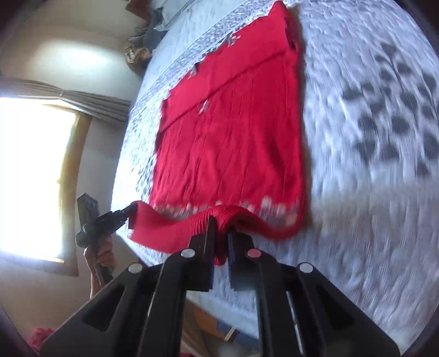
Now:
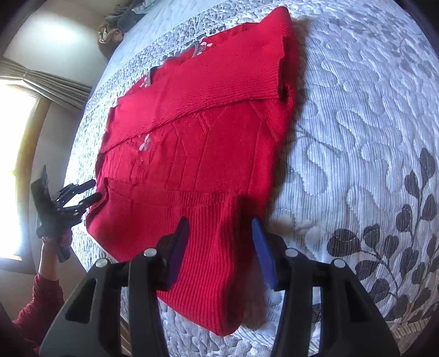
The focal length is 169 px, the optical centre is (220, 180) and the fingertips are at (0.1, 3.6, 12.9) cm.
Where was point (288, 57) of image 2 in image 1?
[290, 27]
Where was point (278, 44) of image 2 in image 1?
[282, 22]
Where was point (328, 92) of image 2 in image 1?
[316, 38]
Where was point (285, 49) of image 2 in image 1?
[287, 24]
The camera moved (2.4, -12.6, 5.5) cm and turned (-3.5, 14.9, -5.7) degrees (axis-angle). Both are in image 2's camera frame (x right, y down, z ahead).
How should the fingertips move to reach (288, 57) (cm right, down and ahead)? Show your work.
Match in image 1: (290, 27)
Lens distortion: too large to triangulate
Depth by eye: about 12.8 cm
Right of the camera: about 7.0 cm
Down from the camera: about -12.5 cm
Offset = (right, down, depth) - fingertips = (7.0, -12.5, 12.8) - (0.1, 3.6, 12.9) = (6.9, -16.1, -0.1) cm
Would closing now pinch that exact spot? no
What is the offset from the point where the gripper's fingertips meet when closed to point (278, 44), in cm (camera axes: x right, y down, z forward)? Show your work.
Match in image 1: (282, 22)
Lens distortion: too large to triangulate
Depth by eye: about 13.2 cm
Right of the camera: about 6.5 cm
Down from the camera: about -15.0 cm
Offset = (right, down, depth) - fingertips = (6.5, -15.0, 13.2) - (0.1, 3.6, 12.9) = (6.4, -18.6, 0.3) cm
Would closing now pinch that exact spot? no
